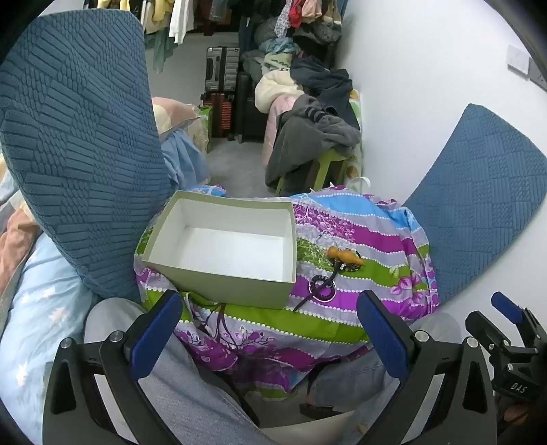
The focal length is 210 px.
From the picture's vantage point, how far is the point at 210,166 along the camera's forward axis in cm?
143.0

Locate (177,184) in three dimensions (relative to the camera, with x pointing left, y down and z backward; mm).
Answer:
(256, -127, -541)

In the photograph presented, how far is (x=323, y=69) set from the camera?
38.30 inches

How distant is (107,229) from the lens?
0.273m

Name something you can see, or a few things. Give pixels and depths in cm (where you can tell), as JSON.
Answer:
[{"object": "striped floral cloth", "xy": [359, 219], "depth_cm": 58.2}, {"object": "orange carrot-shaped pendant", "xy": [344, 255], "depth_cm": 44.6}, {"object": "cord", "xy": [323, 286]}, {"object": "open grey-green box", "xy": [222, 250], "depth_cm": 45.3}]

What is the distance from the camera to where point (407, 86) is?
1.868 feet

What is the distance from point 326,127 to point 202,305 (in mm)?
829

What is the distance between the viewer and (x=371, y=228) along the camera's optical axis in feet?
1.858

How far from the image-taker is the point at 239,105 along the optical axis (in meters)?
1.464

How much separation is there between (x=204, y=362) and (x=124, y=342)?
29.6 cm

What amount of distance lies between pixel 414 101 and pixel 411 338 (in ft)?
2.898

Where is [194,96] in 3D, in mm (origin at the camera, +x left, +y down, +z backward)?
(827, -1469, -1886)

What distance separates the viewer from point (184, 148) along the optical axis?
62.3 cm

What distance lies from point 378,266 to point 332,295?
0.170m

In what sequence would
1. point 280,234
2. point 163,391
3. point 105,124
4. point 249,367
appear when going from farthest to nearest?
point 249,367
point 280,234
point 105,124
point 163,391

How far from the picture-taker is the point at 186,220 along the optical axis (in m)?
0.470

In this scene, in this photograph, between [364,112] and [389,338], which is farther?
[364,112]

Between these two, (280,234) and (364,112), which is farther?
(364,112)
